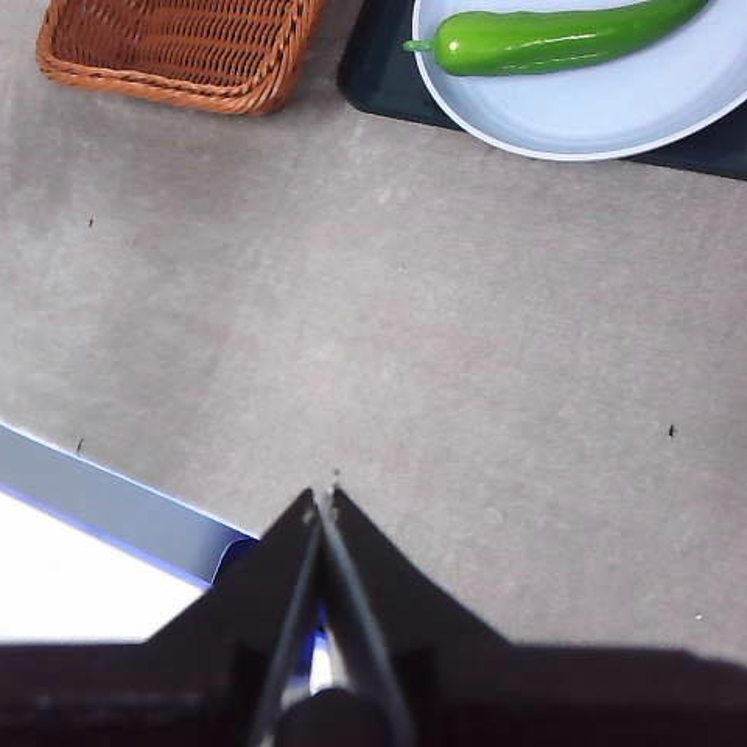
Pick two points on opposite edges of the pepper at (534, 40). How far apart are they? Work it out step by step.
Physical size ≈ 13.7 cm
Edge pixels: (405, 49), (671, 32)
Size in the image = √((671 − 405)² + (49 − 32)²) = 267 px
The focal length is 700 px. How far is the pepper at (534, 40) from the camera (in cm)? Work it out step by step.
Depth = focal length × physical size / size in the image = 700 × 13.7 / 267 = 35.9 cm
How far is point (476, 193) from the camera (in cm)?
39.7
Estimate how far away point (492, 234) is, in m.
0.39
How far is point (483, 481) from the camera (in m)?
0.36
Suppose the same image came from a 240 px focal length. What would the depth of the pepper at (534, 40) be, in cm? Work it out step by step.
Depth = focal length × physical size / size in the image = 240 × 13.7 / 267 = 12.3 cm
